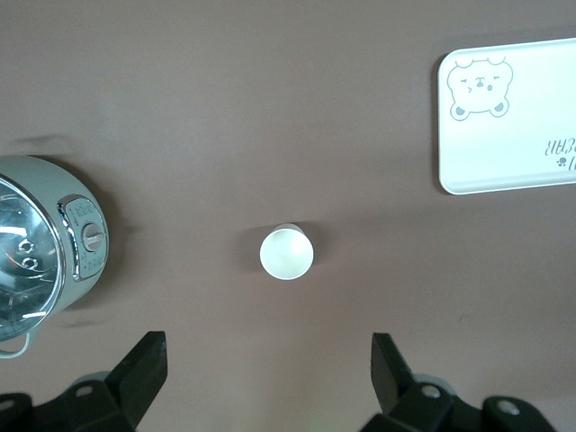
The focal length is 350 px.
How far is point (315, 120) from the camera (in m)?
0.547
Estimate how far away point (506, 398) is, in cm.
9.6
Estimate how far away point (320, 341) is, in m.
0.625
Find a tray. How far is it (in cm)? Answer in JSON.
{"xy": [507, 96], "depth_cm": 54.3}
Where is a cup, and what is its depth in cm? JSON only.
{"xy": [286, 251], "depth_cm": 50.1}
